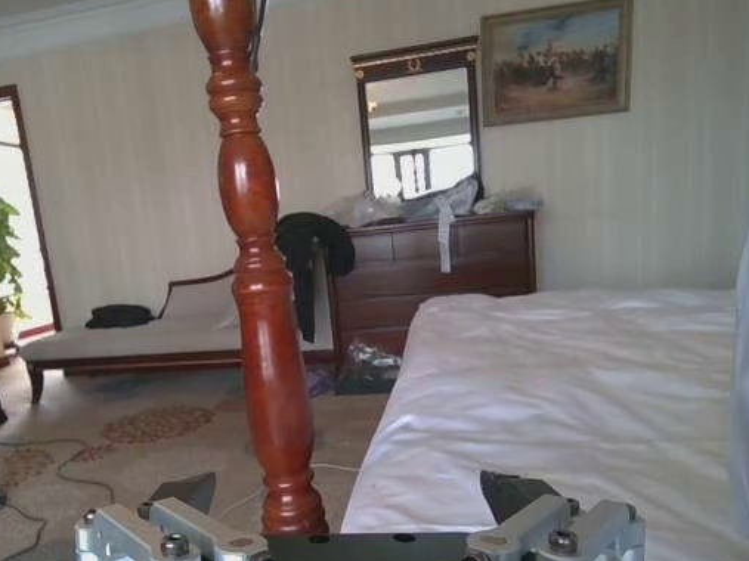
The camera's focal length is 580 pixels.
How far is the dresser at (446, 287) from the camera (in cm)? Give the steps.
Real span ≈ 113.7 cm
Edges: (331, 298), (534, 280)
Span in the image = √((534 - 331)² + (298 - 280)²) = 204 px
Depth = focal length × real span / span in the image = 580 × 113.7 / 204 = 323.3 cm
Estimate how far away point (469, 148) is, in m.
3.509
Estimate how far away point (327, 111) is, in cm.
367.3
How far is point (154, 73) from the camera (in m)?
3.843
